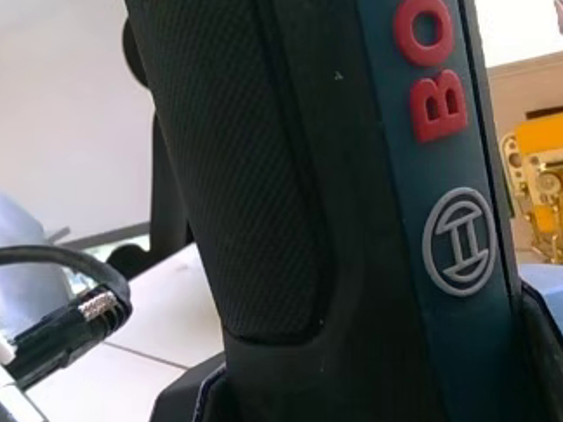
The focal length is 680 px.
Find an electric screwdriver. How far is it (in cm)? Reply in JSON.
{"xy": [304, 28], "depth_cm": 5.7}
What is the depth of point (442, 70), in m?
0.063
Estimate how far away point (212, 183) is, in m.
0.065
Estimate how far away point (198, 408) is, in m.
0.076
